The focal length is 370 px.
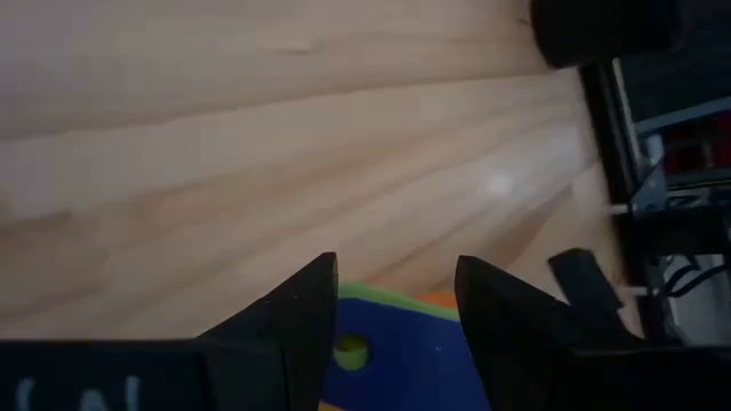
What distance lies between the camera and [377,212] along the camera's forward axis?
0.19 metres

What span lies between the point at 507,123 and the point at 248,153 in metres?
0.22

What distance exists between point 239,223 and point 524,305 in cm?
10.7

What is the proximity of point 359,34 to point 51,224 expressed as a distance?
0.16 meters

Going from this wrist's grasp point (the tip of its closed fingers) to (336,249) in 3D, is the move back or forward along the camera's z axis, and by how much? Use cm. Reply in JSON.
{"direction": "forward", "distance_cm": 6.1}

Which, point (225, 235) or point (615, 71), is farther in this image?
point (615, 71)

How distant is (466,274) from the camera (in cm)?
9.5

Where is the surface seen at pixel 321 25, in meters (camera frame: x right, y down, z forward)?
(-0.023, -0.090, 0.181)

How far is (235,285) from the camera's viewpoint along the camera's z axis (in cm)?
13.8

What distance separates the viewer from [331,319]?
93mm

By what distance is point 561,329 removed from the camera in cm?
6.3

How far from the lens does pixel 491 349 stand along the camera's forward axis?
0.08m

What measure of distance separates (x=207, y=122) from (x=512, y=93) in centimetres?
25.3

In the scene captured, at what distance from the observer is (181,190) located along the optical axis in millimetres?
130

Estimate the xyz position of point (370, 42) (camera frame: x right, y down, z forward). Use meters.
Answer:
(0.002, -0.091, 0.202)

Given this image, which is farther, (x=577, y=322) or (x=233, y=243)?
(x=233, y=243)

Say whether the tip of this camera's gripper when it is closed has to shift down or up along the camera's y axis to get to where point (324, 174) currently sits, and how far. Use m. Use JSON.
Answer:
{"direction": "up", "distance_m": 0.035}

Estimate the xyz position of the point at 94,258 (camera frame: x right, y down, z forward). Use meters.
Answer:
(-0.083, 0.015, 0.112)

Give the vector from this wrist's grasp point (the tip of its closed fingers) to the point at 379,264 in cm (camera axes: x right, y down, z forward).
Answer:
(-0.4, 0.9, 7.7)

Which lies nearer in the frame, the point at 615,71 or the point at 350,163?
the point at 350,163

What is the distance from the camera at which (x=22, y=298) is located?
10.0 cm

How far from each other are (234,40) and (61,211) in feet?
0.29

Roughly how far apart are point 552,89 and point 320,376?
0.37m

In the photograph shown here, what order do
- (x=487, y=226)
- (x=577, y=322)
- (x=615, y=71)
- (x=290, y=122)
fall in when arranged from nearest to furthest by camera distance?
(x=577, y=322)
(x=290, y=122)
(x=487, y=226)
(x=615, y=71)

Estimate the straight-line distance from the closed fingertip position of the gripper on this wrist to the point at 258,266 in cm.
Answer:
6.4

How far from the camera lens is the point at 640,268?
0.45 metres

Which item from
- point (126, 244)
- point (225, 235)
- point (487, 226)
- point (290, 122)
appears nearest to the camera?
point (126, 244)
